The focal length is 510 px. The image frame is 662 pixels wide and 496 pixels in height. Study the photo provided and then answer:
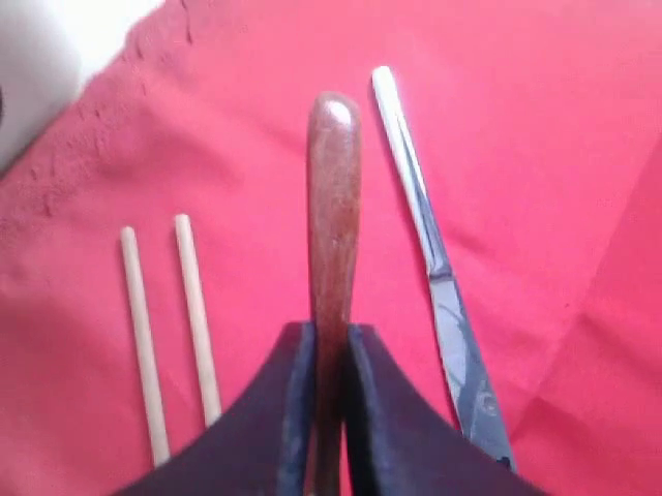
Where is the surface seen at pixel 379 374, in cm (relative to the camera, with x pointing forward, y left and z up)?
(9.2, -0.9, -2.7)

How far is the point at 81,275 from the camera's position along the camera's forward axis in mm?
239

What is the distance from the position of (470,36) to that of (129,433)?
24.7cm

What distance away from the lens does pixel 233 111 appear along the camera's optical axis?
0.842 feet

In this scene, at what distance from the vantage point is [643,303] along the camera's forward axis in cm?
21.0

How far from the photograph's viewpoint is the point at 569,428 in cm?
19.8

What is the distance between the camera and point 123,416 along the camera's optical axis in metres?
0.214

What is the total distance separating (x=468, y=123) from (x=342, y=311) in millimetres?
178

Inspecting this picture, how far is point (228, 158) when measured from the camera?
0.249 meters

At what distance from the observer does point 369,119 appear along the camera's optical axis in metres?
0.250

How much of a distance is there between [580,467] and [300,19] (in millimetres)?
242

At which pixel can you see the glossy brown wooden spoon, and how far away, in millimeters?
(333, 186), 93 millimeters

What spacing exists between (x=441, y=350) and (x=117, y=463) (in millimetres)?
139

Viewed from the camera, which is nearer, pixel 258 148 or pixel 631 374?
pixel 631 374

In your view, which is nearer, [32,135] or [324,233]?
[324,233]

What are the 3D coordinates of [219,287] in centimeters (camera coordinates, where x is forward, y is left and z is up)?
(22.8, 4.9, -2.8)

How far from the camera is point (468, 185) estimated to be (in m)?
0.241

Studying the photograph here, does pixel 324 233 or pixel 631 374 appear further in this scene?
pixel 631 374
